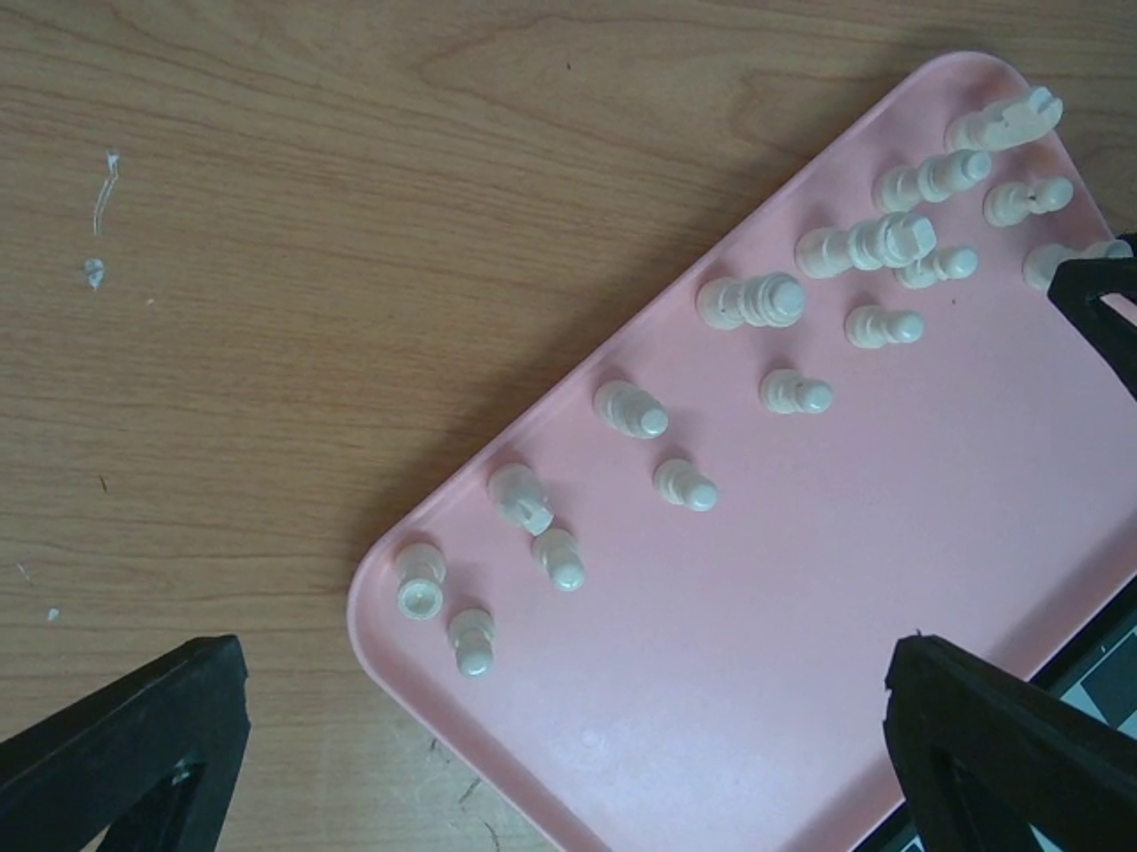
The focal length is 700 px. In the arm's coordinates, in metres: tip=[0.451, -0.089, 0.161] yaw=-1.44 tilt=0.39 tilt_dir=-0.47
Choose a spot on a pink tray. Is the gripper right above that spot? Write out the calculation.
Pink tray: pixel (688, 702)
Where the gripper would land: (471, 485)
Offset right in the image ≈ 0.081 m
Offset up in the image ≈ -0.088 m
Image right, in the arm's axes = (cos(yaw), sin(yaw)) = (cos(-1.44), sin(-1.44)) = (0.130, -0.991)
Image up, in the arm's axes = (-sin(yaw), cos(yaw)) = (0.991, 0.130)
Move = offset right × image right + offset up × image up = 0.081 × (0.130, -0.991) + (-0.088) × (0.991, 0.130) = (-0.077, -0.092) m
Target = tip + move = (0.451, -0.089) + (-0.077, -0.092) = (0.374, -0.181) m
Length of the move = √((-0.077)² + (-0.092)²) = 0.120 m
Lined up (within 0.02 m)? 0.120 ≥ 0.02, so no
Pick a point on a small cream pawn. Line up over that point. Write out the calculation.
Small cream pawn: pixel (874, 327)
Where the gripper would land: (471, 485)
Offset right in the image ≈ 0.142 m
Offset up in the image ≈ 0.053 m
Image right, in the arm's axes = (cos(yaw), sin(yaw)) = (cos(-1.44), sin(-1.44)) = (0.130, -0.991)
Image up, in the arm's axes = (-sin(yaw), cos(yaw)) = (0.991, 0.130)
Move = offset right × image right + offset up × image up = 0.142 × (0.130, -0.991) + 0.053 × (0.991, 0.130) = (0.071, -0.134) m
Target = tip + move = (0.451, -0.089) + (0.071, -0.134) = (0.522, -0.223) m
Length of the move = √(0.071² + (-0.134)²) = 0.152 m
Lined up to begin with (within 0.02 m)? 0.152 ≥ 0.02, so no
